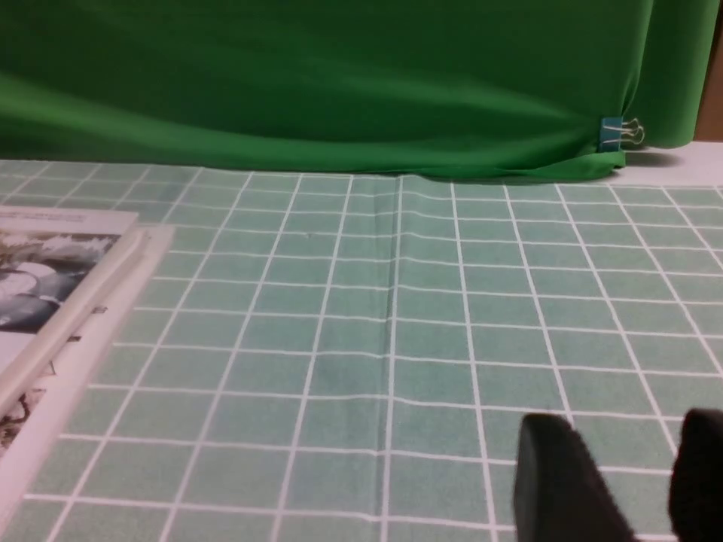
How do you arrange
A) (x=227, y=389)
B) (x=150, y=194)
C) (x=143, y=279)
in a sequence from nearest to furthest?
(x=227, y=389)
(x=143, y=279)
(x=150, y=194)

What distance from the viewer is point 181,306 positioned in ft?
1.513

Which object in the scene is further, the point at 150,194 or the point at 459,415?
the point at 150,194

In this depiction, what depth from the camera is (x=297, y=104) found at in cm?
66.3

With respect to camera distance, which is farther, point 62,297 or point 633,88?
point 633,88

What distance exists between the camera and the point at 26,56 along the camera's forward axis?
65.1cm

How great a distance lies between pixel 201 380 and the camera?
15.53 inches

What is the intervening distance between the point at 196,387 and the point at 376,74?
37.3 cm

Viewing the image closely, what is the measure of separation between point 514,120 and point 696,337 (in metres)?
0.297

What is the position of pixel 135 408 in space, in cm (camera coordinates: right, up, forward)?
(-12.2, -7.5, 37.3)

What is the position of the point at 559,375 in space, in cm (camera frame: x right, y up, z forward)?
(11.7, -6.2, 40.0)

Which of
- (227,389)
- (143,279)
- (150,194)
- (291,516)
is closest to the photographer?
(291,516)

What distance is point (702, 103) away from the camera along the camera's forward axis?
0.705m

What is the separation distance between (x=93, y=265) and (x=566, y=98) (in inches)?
17.62

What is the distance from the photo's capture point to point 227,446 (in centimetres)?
34.9

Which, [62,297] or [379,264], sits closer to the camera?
[62,297]

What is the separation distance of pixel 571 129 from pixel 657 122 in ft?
0.295

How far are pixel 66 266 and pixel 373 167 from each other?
31.7 centimetres

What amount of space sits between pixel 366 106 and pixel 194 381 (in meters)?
0.359

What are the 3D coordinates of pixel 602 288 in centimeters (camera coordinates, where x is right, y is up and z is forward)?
(17.2, -1.3, 48.3)

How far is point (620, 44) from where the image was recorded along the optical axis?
0.616 metres

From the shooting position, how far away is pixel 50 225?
0.477 meters

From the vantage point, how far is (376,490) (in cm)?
32.4
